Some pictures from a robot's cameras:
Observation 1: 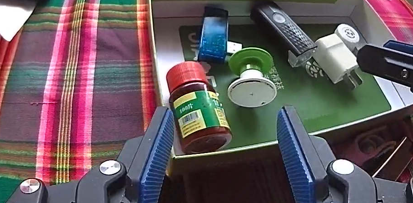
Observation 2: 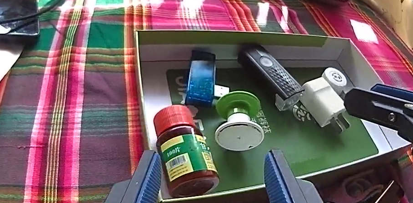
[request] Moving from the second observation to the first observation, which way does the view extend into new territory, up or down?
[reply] Down
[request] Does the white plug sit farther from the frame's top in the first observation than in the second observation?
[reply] No
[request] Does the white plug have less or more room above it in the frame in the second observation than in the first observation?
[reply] More
